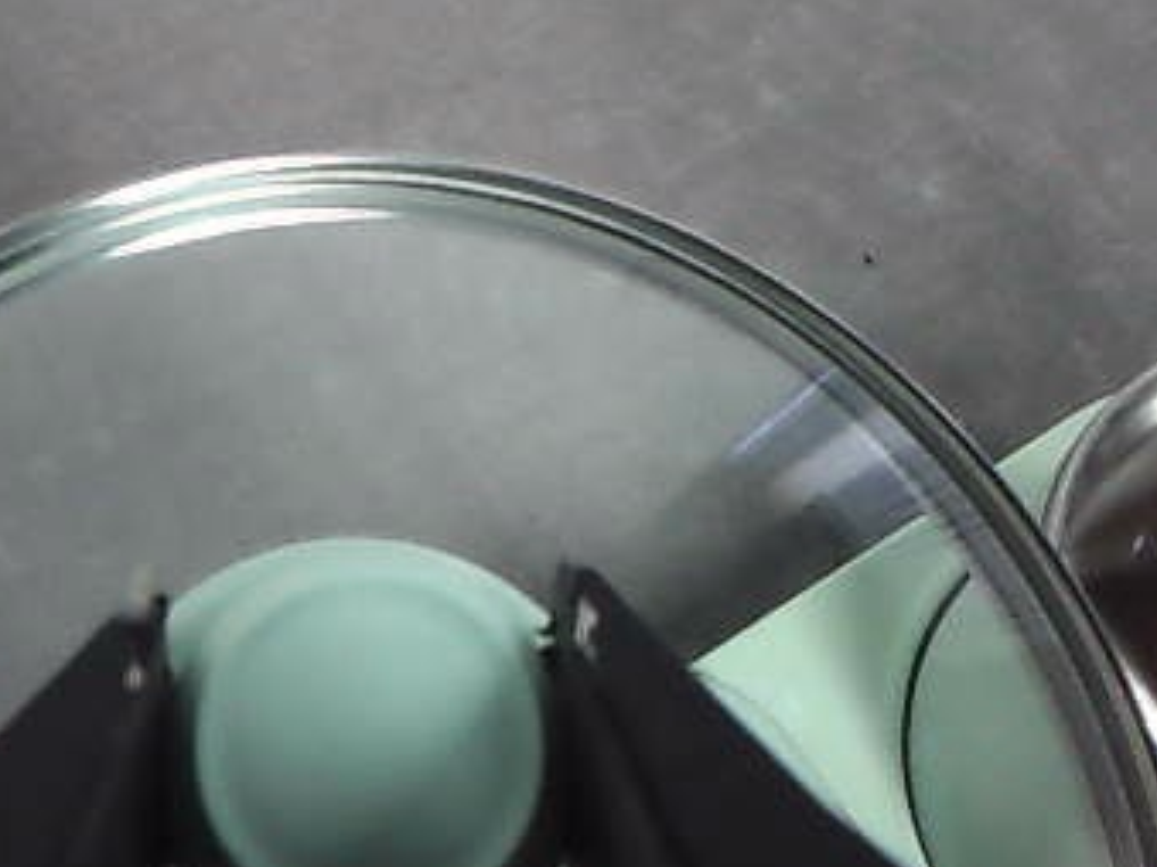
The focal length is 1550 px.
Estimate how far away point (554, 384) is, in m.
0.457
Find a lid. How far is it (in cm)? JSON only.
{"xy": [189, 373], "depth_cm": 43.0}
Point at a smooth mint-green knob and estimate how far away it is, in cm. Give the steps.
Location: (363, 738)
Edges: (178, 772), (547, 763)
Size in the image = √((547 − 178)² + (772 − 763)²) = 369 px
Physical size ≈ 2.5 cm
Distance = focal length × physical size / size in the image = 1550 × 2.5 / 369 = 10.5 cm
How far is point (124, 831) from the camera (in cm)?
9.8
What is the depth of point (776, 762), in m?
0.090
